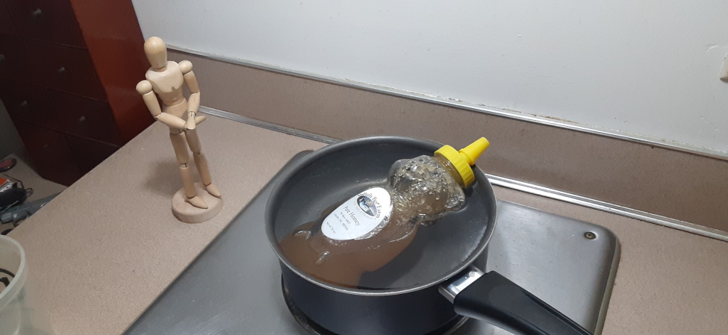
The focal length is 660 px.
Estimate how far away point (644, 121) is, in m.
0.665
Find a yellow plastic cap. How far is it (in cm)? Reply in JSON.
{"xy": [464, 158], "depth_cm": 62.5}
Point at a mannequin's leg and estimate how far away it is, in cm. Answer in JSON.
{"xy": [185, 168], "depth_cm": 69.8}
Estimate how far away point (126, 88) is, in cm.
88.7
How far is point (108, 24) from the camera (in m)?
0.832
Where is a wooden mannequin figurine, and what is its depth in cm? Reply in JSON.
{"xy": [180, 128], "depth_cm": 65.3}
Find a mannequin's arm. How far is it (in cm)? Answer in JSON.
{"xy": [193, 95], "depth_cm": 66.4}
